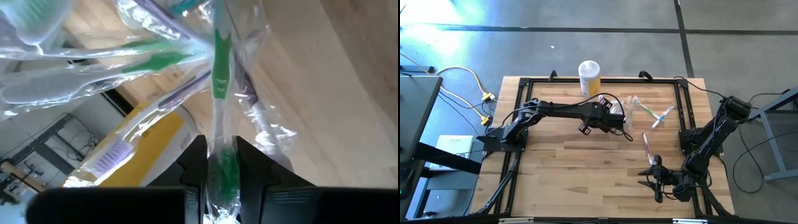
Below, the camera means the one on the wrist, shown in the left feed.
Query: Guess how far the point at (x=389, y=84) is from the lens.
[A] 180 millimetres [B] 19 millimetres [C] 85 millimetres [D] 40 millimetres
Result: A
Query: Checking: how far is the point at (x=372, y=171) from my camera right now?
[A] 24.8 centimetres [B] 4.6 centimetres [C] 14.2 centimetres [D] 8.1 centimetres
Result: A
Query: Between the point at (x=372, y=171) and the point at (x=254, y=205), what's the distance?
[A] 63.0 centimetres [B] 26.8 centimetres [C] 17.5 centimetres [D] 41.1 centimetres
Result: B
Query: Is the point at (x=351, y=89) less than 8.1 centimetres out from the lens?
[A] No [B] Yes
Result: A
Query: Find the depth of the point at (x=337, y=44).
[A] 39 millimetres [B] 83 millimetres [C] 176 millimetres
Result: C
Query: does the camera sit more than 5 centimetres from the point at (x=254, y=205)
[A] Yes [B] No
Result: A
